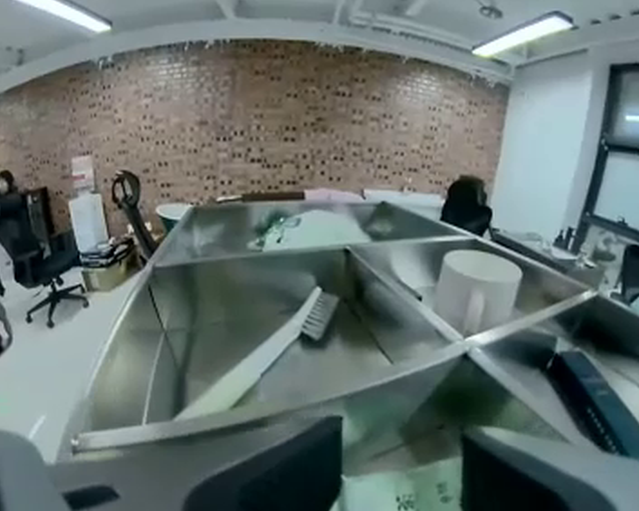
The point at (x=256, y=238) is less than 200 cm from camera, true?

yes

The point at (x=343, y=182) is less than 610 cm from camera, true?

yes

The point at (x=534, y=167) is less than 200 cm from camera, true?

no

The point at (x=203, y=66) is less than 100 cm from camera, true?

no

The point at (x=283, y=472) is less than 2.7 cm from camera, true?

no

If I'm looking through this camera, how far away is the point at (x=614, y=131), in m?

1.569 m

